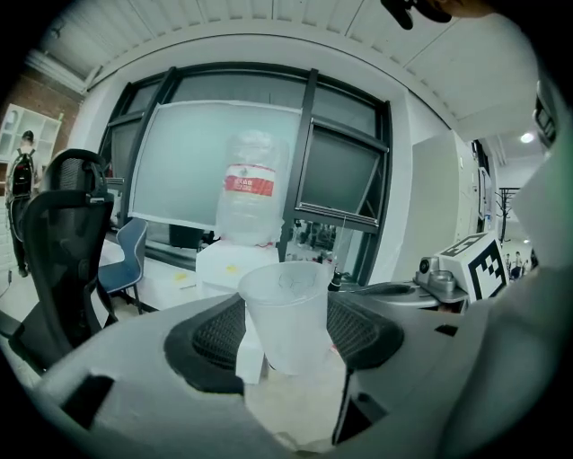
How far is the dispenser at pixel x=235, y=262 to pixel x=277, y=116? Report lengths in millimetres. 1280 millimetres
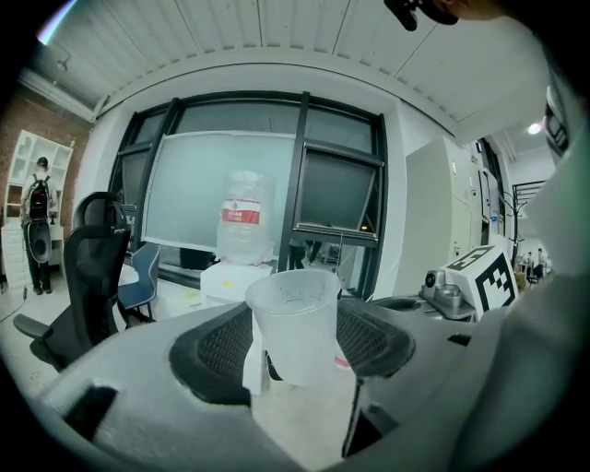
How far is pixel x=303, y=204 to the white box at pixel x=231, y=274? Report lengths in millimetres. 1012 millimetres
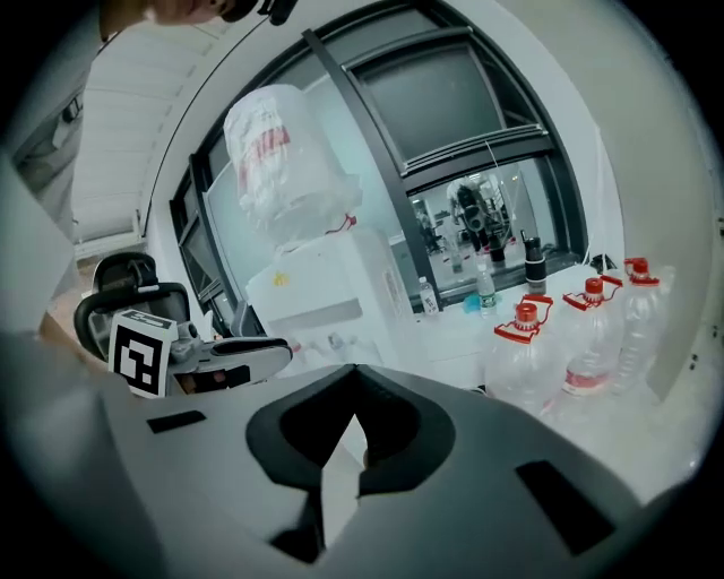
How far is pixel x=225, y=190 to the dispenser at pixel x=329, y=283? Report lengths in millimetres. 1717 millimetres
